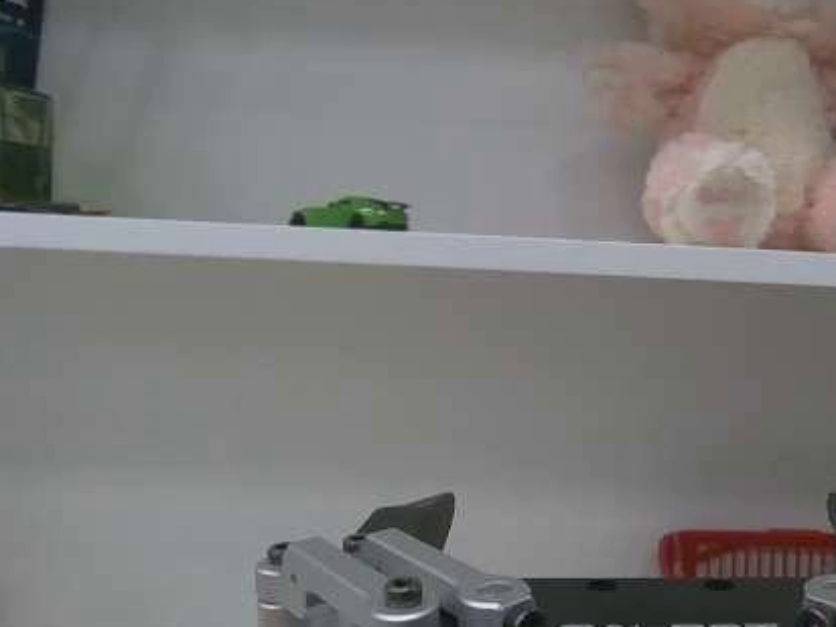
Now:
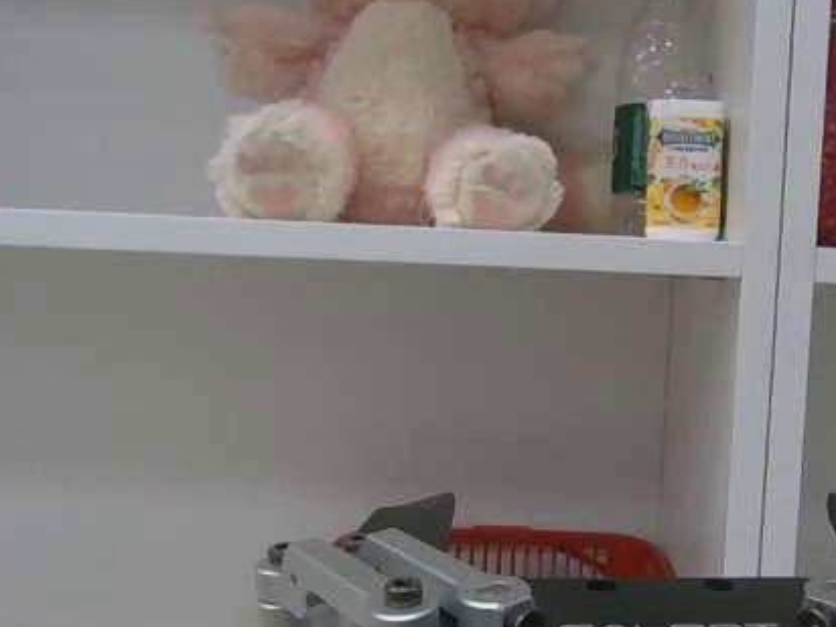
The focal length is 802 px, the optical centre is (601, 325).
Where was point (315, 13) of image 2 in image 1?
[674, 51]
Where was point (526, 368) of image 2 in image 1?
[821, 380]
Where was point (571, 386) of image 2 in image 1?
out of view
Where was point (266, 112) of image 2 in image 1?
[725, 149]
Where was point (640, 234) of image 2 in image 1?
out of view
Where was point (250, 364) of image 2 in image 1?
[565, 375]
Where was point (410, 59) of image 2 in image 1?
[786, 96]
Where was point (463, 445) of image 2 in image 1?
[761, 453]
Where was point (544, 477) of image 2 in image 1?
[835, 484]
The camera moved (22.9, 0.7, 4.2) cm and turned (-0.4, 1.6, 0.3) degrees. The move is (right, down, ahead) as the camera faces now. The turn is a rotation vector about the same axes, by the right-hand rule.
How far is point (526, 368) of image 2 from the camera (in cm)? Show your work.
In image 1: (821, 380)
Lens distortion: small
Corrected for the turn = (821, 380) rotated by (0.4, -1.6, -0.3) degrees = (797, 373)
Disparity in x = 797 − 526 = 271 px
Pixels from centre = 797 − 601 = 196 px
Depth = (focal length × move right − pixels from centre × move ahead) / disparity = (802 × 22.9 − 196 × 4.2) / 271 = (18365.8 − 823.2) / 271 = 17542.6 / 271 = 64.7 cm
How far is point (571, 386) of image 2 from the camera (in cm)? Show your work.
In image 1: out of view, so can't triangulate
Depth ≈ 64.9 cm
